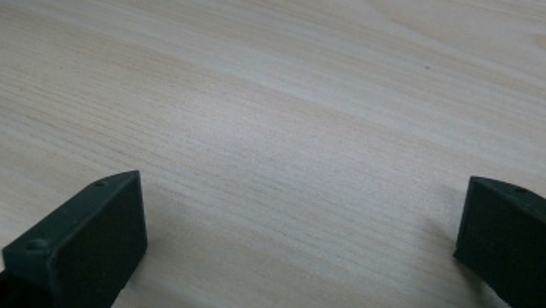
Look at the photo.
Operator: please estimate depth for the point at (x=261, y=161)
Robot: 4.4 inches
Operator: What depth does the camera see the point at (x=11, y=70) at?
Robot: 5.1 inches
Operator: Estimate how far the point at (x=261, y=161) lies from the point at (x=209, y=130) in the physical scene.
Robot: 0.8 inches
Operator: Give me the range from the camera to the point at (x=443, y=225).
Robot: 4.0 inches
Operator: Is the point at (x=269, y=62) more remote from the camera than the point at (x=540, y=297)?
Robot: Yep
